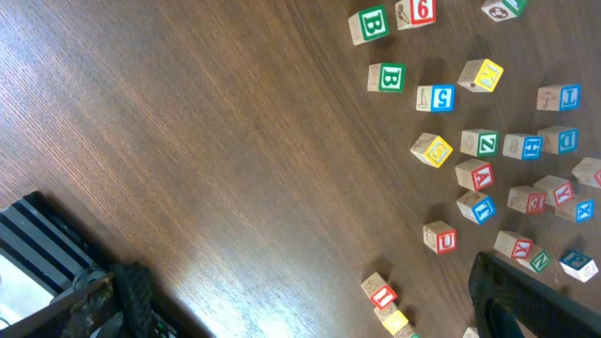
If the gripper must move toward the cube @ (430, 149), should it shift left or right in the camera image?
Answer: right
Which of the cube @ (430, 149) or the block @ (483, 71) leaves more empty space between itself and the top of the image?
Answer: the cube
If a tool sits on the left side of the block @ (483, 71) in the camera's view and pushes it sideways, will the block @ (483, 71) move away from the gripper?
Answer: yes
